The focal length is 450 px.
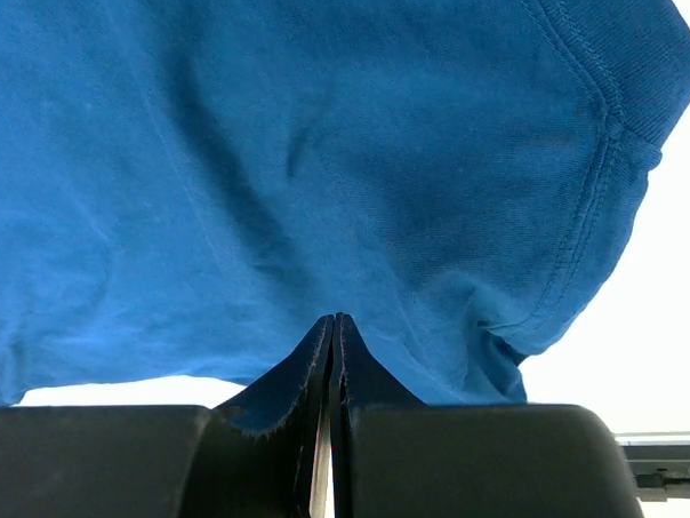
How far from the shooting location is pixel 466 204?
0.556ft

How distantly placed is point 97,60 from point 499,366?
21.5 centimetres

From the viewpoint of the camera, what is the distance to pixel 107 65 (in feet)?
0.541

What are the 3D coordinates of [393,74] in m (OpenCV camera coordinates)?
(0.015, -0.057, 0.141)

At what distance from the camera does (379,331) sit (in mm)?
229

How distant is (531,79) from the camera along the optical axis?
0.441 ft

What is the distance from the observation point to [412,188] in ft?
0.563

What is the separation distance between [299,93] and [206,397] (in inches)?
11.36

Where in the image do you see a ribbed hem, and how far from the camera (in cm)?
(624, 96), 12.8 cm

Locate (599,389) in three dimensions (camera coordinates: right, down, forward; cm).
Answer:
(14.1, 7.2, 24.5)

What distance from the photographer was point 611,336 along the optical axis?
209mm

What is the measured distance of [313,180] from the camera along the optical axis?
0.180 metres

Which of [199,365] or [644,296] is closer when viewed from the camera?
[644,296]

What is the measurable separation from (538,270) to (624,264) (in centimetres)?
3.8

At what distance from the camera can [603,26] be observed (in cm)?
11.8

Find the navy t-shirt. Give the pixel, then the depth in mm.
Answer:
(327, 160), 172 mm

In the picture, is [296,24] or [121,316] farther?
[121,316]

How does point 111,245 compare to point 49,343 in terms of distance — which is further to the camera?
point 49,343

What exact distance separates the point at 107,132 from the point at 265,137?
74 mm
